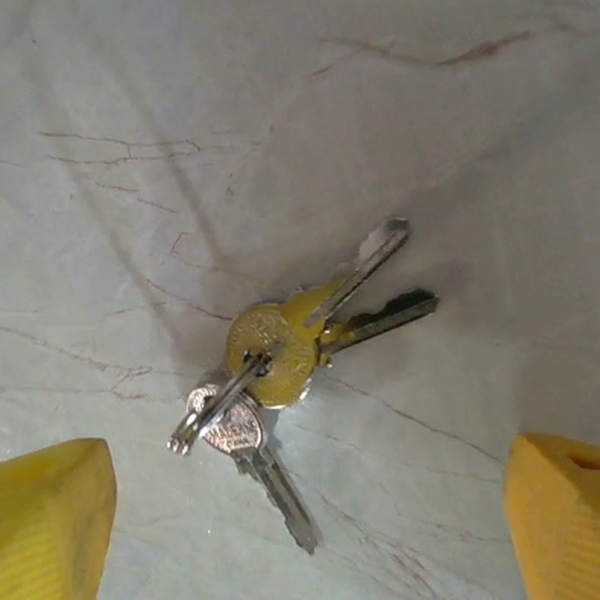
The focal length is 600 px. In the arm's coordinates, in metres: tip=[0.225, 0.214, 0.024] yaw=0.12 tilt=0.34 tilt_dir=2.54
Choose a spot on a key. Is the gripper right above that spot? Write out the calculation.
Key: pixel (275, 347)
Where the gripper would land: (328, 421)
Gap right in the image ~ -0.008 m
Gap up in the image ~ 0.015 m
Image right, in the arm's axes = (cos(yaw), sin(yaw)) = (cos(0.12), sin(0.12)) = (0.993, 0.120)
Image up, in the arm's axes = (-sin(yaw), cos(yaw)) = (-0.120, 0.993)
Move = gap right * image right + gap up * image up = -0.008 * (0.993, 0.120) + 0.015 * (-0.120, 0.993) = (-0.010, 0.014) m
Goal = tip + move = (0.225, 0.214) + (-0.010, 0.014) = (0.215, 0.228) m
Length of the move = sqrt((-0.010)**2 + 0.014**2) = 0.017 m
Lined up (within 0.02 m)? 0.017 < 0.02, so yes
